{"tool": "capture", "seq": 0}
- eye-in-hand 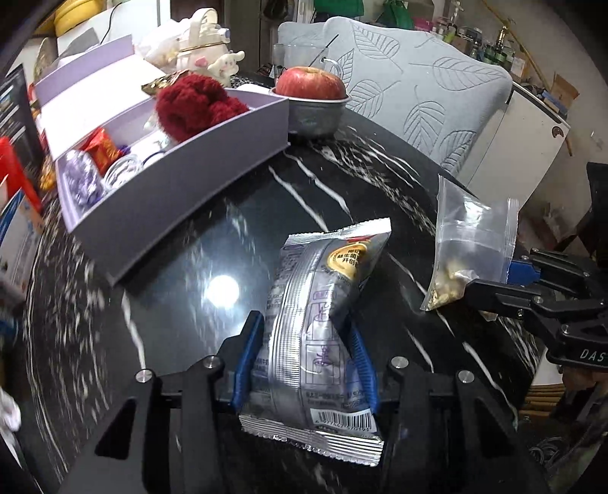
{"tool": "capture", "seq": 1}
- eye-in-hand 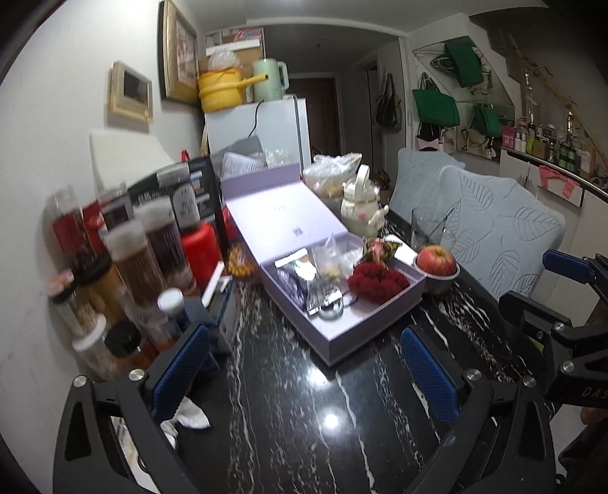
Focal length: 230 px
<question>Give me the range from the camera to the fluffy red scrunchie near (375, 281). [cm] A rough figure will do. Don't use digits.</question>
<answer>Thirty-six centimetres</answer>
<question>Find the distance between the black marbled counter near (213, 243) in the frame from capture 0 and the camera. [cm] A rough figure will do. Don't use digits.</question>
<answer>Sixteen centimetres</answer>
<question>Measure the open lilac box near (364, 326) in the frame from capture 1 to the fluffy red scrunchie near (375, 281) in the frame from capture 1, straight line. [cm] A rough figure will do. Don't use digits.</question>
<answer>Nine centimetres</answer>
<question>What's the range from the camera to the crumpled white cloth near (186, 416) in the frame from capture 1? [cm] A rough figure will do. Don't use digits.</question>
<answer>Twenty-three centimetres</answer>
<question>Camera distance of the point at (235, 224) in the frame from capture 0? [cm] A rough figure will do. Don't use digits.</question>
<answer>Seventeen centimetres</answer>
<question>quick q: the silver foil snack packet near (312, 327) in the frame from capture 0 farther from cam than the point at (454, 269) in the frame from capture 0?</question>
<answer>No</answer>
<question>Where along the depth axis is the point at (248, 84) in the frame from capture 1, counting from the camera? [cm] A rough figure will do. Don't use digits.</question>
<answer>Eighty-four centimetres</answer>
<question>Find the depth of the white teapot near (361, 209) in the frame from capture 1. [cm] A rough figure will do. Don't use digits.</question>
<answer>Fifty-three centimetres</answer>
